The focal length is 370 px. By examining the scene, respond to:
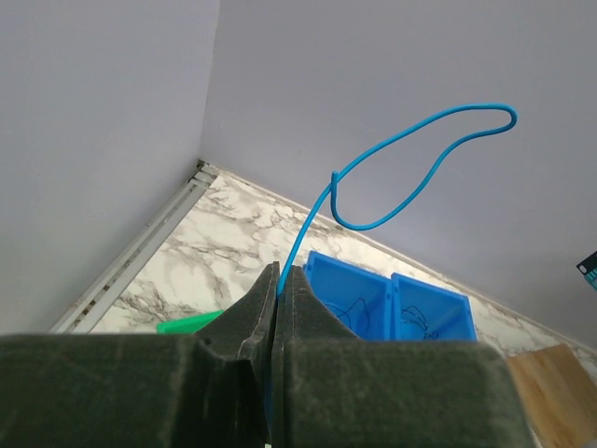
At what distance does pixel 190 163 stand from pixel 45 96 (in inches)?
18.23

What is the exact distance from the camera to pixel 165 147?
653 mm

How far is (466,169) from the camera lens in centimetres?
67.4

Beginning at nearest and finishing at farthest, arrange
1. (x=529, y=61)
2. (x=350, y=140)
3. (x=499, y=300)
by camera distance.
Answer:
(x=529, y=61), (x=350, y=140), (x=499, y=300)

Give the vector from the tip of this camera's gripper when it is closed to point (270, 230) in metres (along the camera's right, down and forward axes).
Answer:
(-0.058, -0.015, 0.611)

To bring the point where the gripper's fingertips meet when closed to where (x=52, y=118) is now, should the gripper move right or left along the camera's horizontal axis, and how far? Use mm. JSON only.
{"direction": "left", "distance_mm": 248}

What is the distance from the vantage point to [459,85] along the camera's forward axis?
1.920 ft

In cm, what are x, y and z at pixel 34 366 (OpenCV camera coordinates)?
(-2.3, 1.2, 3.1)

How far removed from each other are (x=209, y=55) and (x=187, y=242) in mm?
342

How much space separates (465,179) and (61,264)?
685mm

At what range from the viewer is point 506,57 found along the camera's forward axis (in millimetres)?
542

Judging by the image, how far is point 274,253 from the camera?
0.727 metres

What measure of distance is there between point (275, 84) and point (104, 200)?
1.180 ft

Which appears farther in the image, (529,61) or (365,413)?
(529,61)

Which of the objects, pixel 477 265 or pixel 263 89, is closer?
pixel 263 89

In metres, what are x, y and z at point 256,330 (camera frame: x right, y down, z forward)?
(-0.010, 0.023, 0.081)

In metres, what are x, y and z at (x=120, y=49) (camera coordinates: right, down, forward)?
(-0.211, -0.209, 0.423)

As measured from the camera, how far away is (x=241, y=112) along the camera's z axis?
28.93 inches

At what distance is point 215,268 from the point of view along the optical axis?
661 millimetres

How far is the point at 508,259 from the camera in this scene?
77.4cm

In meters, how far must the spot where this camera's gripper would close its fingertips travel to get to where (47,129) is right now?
0.358

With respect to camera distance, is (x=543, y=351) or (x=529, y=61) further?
(x=543, y=351)

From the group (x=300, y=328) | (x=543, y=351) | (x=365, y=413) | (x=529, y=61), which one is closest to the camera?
(x=365, y=413)

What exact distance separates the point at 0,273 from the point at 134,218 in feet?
0.898

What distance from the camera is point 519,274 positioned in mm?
793

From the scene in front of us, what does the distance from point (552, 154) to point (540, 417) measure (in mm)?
478

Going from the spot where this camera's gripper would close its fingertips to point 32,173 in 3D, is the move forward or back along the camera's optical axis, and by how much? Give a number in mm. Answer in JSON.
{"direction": "forward", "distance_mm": 228}
